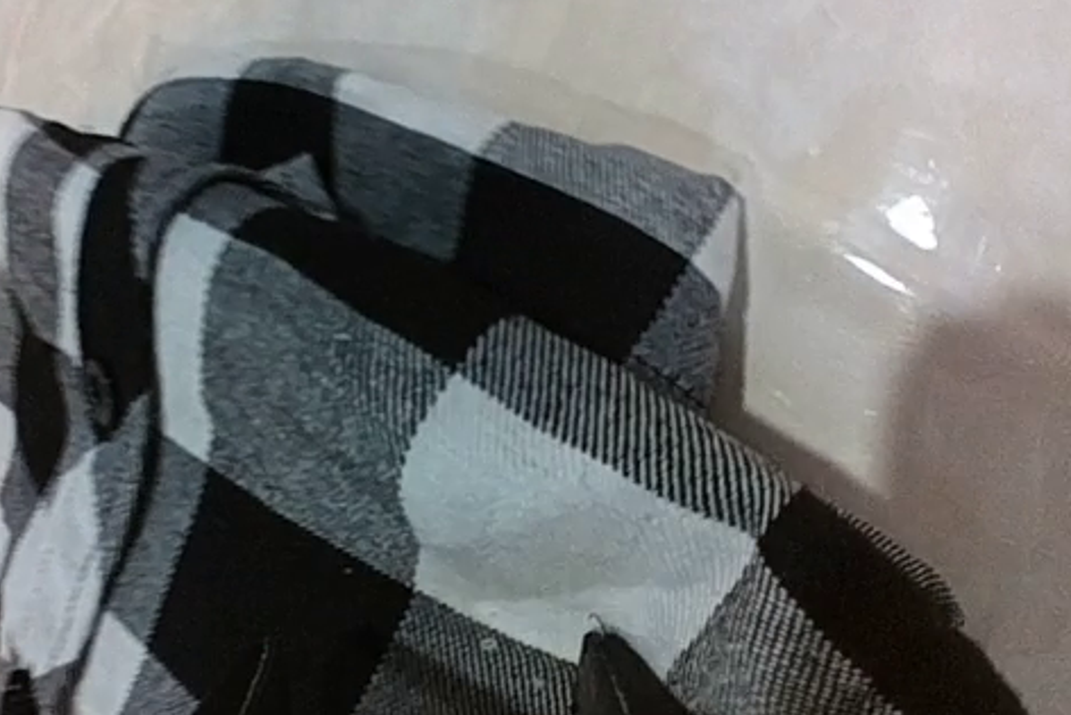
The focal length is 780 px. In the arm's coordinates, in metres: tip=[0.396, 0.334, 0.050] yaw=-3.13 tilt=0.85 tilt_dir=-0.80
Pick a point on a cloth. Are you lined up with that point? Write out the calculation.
Cloth: at (336, 359)
Where the gripper would land if it went straight down: (440, 674)
Gap right in the picture ≈ -0.008 m
Gap up in the picture ≈ 0.042 m
Picture right, in the arm's axes = (cos(yaw), sin(yaw)) = (cos(-3.13), sin(-3.13)) = (-1.000, -0.012)
Picture up, in the arm's axes = (-sin(yaw), cos(yaw)) = (0.012, -1.000)
Move = gap right × picture right + gap up × picture up = -0.008 × (-1.000, -0.012) + 0.042 × (0.012, -1.000) = (0.009, -0.042) m
Target = tip + move = (0.396, 0.334) + (0.009, -0.042) = (0.405, 0.292) m
Distance to move = √(0.009² + (-0.042)²) = 0.043 m
Lined up (within 0.02 m)? 0.043 ≥ 0.02, so no
